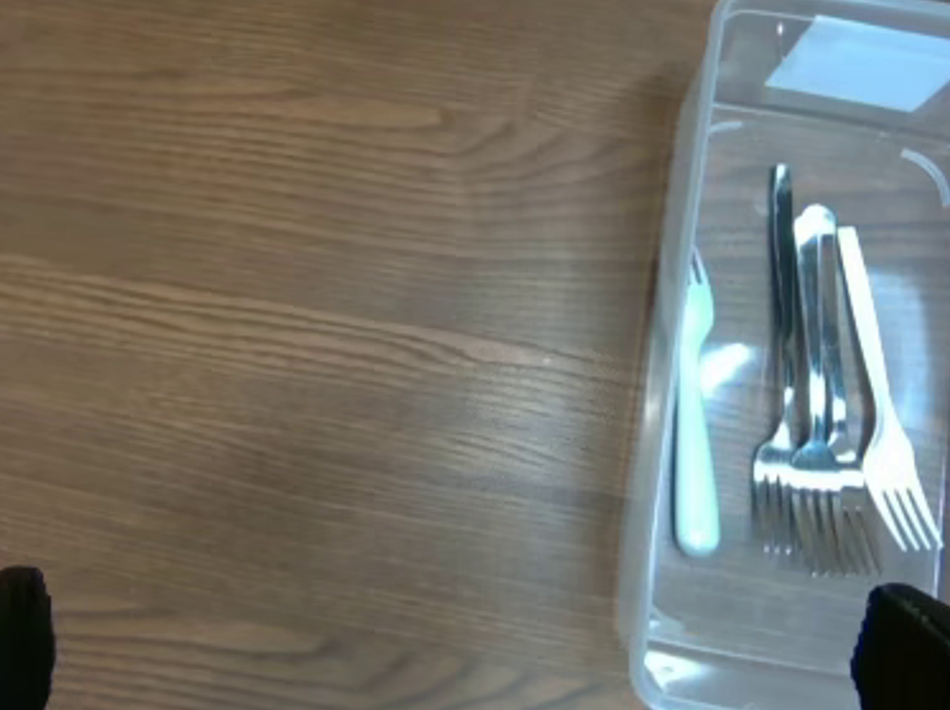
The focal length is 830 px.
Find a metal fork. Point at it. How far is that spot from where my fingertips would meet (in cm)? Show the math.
Where the fingertips would meet: pixel (451, 611), depth ≈ 9.5 cm
Metal fork: pixel (826, 477), depth ≈ 41.5 cm
Ahead = object depth − fingertip depth = 41.5 − 9.5 = 32.0 cm
Right of the fingertips ≈ 18.5 cm
Down from the fingertips ≈ 4.6 cm
Total distance = √(ahead² + right² + down²) = √(32.0² + 18.5² + 4.6²) = 37.2 cm
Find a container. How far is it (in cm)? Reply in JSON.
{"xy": [941, 113], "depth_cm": 43.3}
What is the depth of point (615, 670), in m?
0.41
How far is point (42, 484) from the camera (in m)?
0.42
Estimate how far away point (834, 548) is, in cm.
41.4
